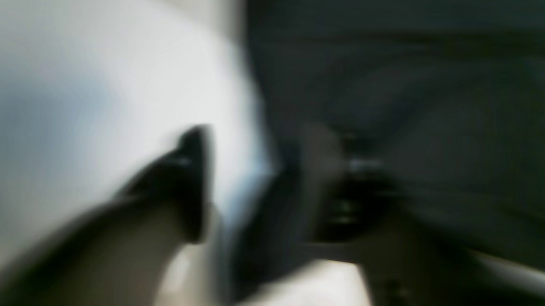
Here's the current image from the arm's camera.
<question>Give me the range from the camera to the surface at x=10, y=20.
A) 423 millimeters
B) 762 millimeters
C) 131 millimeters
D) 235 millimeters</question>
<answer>D</answer>
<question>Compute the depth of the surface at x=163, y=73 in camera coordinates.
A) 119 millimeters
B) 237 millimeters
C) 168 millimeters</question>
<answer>B</answer>
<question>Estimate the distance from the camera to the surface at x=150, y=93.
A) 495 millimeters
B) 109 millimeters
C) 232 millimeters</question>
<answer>C</answer>
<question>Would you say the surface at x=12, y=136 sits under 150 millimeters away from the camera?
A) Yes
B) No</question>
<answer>B</answer>
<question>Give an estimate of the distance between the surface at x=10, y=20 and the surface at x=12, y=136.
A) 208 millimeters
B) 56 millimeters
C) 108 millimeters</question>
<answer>C</answer>
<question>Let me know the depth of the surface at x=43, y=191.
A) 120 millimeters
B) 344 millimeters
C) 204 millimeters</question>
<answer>C</answer>
